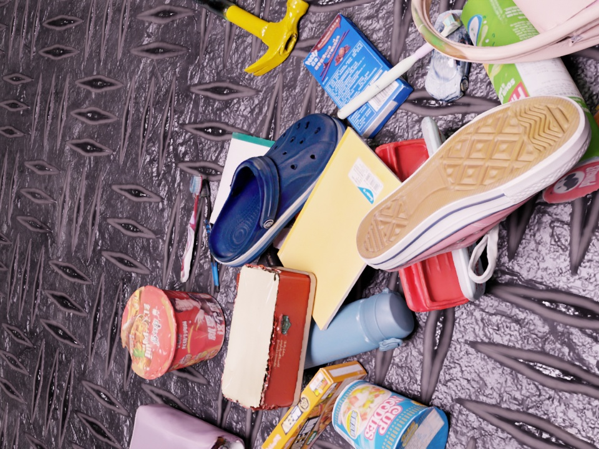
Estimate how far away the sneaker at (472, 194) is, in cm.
52.7
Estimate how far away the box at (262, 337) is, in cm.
70.0
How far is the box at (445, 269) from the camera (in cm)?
62.3
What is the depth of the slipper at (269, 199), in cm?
76.1
